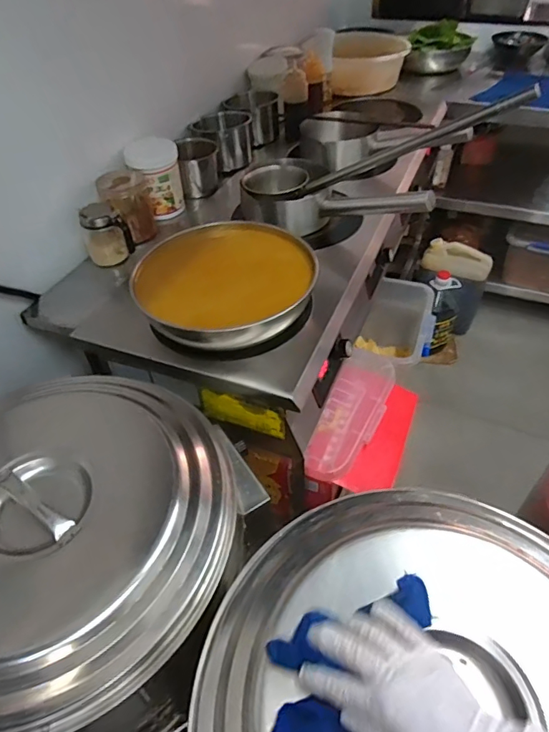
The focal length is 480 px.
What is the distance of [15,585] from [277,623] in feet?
1.83

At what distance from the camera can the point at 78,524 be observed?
52.4 cm

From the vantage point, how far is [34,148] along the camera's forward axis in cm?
90.5

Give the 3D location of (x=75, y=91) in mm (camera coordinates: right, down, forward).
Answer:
(-418, -578, 1006)

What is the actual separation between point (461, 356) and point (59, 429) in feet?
5.12

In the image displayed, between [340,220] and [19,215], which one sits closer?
[19,215]

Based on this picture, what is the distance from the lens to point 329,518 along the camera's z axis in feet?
1.74

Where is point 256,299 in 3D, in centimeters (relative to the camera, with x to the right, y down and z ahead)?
(-3.2, -11.5, 83.2)

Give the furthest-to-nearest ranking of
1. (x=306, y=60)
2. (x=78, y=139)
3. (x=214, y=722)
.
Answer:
(x=306, y=60) > (x=78, y=139) > (x=214, y=722)

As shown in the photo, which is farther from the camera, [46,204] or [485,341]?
[485,341]

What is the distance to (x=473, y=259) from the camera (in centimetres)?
178.1

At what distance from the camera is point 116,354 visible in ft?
2.67

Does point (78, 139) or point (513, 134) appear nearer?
point (78, 139)

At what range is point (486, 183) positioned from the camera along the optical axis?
6.607 feet

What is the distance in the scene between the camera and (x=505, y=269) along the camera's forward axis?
6.400 feet

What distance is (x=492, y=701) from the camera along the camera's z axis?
1.300 feet

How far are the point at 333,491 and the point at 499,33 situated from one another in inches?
72.86

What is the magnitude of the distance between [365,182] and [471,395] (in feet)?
3.42

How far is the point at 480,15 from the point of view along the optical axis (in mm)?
1823

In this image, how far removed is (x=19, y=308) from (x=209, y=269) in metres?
0.36

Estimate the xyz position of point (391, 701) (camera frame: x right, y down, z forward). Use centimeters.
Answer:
(8.4, 24.1, 34.4)

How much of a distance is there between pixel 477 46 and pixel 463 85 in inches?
7.36

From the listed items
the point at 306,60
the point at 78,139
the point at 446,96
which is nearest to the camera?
the point at 78,139
